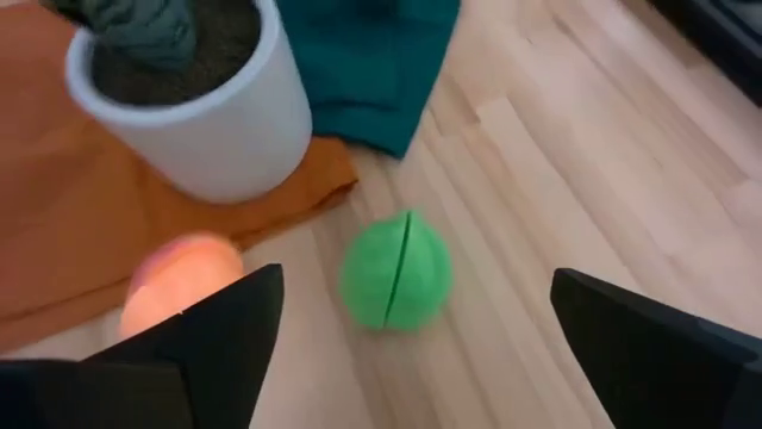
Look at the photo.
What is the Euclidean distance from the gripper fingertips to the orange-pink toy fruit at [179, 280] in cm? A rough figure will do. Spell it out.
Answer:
ten centimetres
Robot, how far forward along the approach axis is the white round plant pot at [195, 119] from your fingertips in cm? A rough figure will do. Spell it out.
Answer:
six centimetres
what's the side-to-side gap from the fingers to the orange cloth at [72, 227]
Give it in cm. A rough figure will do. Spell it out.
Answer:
left eighteen centimetres
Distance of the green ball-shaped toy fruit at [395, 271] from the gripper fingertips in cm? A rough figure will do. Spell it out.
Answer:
four centimetres
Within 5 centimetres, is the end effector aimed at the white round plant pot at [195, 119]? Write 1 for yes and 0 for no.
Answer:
0
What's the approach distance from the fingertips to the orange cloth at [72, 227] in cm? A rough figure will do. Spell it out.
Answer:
ten centimetres
